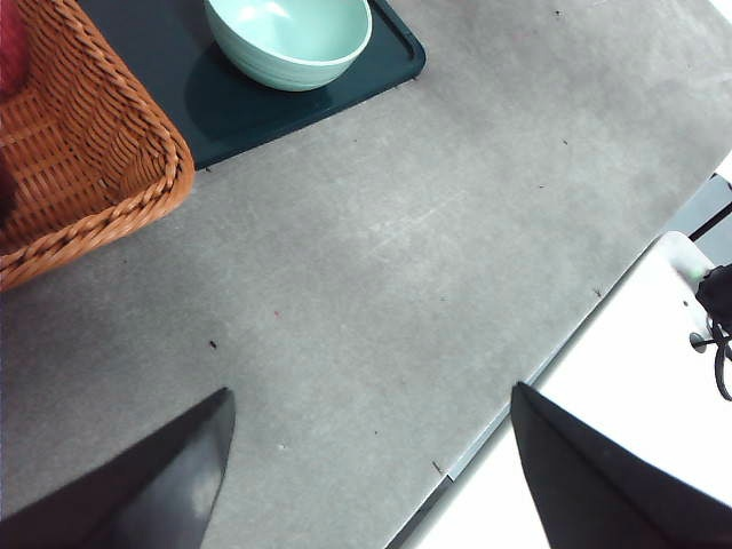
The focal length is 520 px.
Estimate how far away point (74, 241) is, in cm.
24.2
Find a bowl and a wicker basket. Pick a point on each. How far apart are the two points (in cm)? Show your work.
Bowl: at (293, 45), depth ≈ 42.2 cm
Wicker basket: at (100, 165), depth ≈ 31.0 cm
Difference in the image plane ≈ 15.5 cm
Depth difference = 42.2 - 31.0 = 11.2 cm
Straight-line distance = sqrt(difference in the image plane^2 + depth difference^2) = sqrt(15.5^2 + 11.2^2) = 19.1 cm
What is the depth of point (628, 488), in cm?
7.7
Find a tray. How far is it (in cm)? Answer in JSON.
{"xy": [222, 111], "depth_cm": 37.2}
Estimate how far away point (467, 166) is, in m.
0.45
